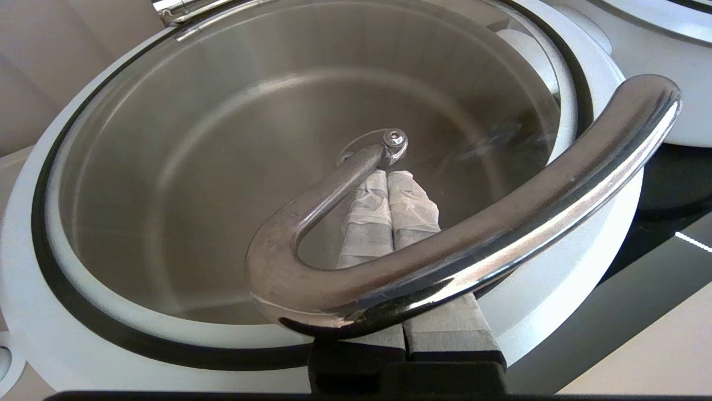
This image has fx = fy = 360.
sensor-to-surface at (x=690, y=159) distance (millimeters)	350
the surface at (x=693, y=224) depth (millimeters)	323
real distance the surface at (x=681, y=142) to the surface at (x=690, y=159) (millimeters)	27
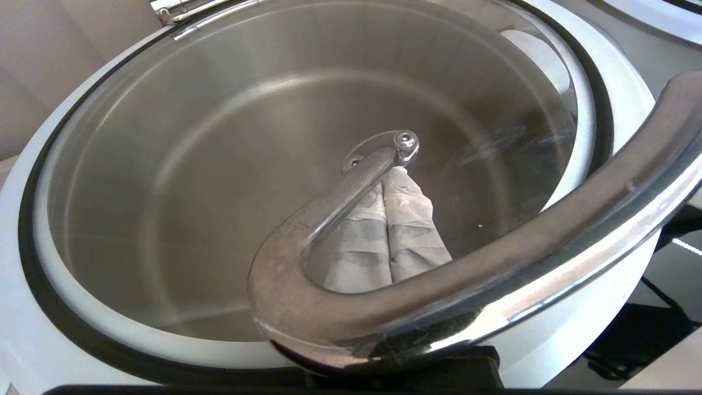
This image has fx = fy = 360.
sensor-to-surface at (x=34, y=255) distance (millimeters)	166
the surface at (x=90, y=151) depth (millimeters)	229
real distance the surface at (x=96, y=224) to the surface at (x=29, y=233) (millimeters)	46
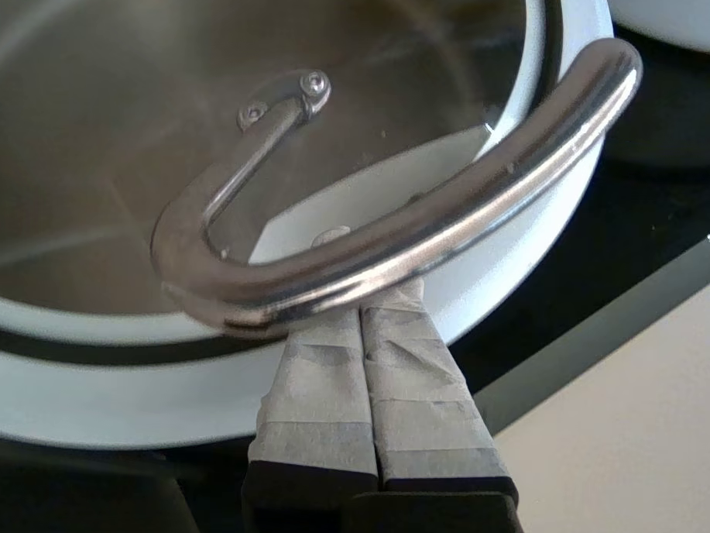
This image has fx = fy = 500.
sensor-to-surface at (x=627, y=25) distance (millimeters)	356
the surface at (x=138, y=510) depth (millimeters)	225
real distance the surface at (x=147, y=15) to the surface at (x=627, y=25) (millimeters)	316
